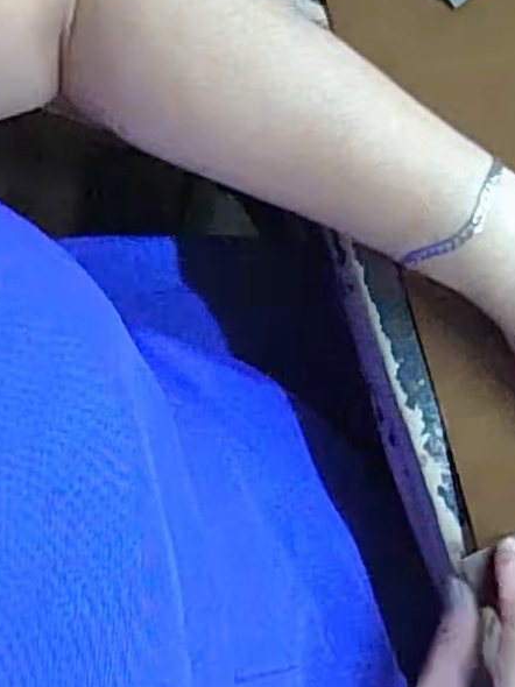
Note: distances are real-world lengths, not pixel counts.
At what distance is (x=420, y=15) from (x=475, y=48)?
33 mm

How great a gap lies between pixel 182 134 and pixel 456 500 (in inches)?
7.35

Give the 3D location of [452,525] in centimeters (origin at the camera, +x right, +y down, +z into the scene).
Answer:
(8.3, 7.7, 33.4)

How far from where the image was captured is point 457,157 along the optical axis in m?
0.299

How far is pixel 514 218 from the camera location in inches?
11.91

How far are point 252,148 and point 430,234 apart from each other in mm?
76

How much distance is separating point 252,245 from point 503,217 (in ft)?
0.772

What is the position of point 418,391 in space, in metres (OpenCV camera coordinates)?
(0.072, 0.021, 0.348)

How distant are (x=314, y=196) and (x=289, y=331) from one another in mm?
228

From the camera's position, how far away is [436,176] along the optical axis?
0.296m

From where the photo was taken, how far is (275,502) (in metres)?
0.342

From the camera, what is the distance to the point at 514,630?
278 millimetres

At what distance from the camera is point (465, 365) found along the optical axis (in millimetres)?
348

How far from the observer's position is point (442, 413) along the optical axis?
0.346 meters

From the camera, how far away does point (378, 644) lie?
0.355 m

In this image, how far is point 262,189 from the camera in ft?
1.029

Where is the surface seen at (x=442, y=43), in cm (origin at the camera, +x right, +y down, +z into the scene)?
(9.3, -15.1, 38.6)
